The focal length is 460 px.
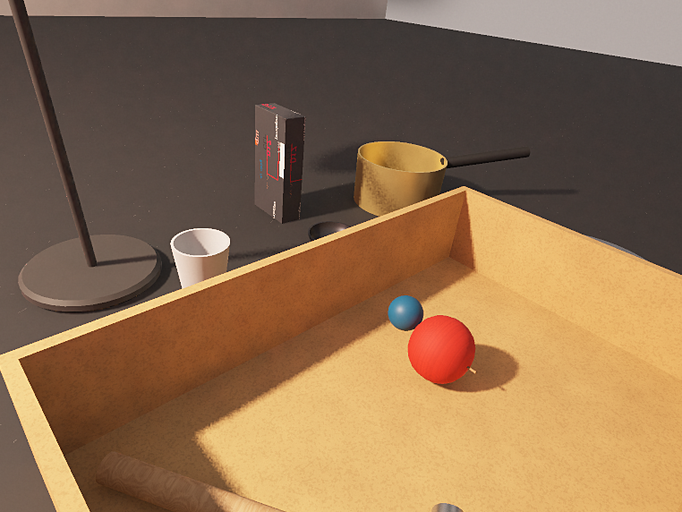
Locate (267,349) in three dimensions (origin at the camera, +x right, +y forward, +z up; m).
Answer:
(-0.084, 0.523, -0.106)

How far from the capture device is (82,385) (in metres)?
0.374

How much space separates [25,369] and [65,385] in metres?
0.037

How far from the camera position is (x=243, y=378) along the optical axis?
48.6cm

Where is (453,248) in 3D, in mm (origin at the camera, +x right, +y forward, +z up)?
(179, 736, 12)

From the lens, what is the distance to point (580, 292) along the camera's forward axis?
0.609 metres

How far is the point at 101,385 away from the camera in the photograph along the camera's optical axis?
38.7cm

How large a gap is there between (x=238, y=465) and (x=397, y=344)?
0.234 m

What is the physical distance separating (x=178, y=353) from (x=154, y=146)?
765mm

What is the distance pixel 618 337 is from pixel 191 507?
1.747 ft

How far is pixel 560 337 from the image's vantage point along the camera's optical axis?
0.599m

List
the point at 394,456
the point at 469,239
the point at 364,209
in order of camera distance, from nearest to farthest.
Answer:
the point at 394,456, the point at 469,239, the point at 364,209

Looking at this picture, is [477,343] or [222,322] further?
[477,343]

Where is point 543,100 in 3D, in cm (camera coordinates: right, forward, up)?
(86.6, 197.7, 66.4)

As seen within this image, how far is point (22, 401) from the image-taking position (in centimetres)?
29.7

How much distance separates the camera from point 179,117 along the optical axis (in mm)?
1263

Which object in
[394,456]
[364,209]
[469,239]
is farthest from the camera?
[364,209]

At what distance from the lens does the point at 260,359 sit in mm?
512

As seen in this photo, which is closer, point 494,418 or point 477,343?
point 494,418

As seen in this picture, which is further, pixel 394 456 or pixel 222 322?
pixel 222 322

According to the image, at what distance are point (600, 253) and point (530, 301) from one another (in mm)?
121

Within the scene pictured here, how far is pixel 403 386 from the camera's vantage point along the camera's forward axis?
1.638ft

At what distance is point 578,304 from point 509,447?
10.13 inches
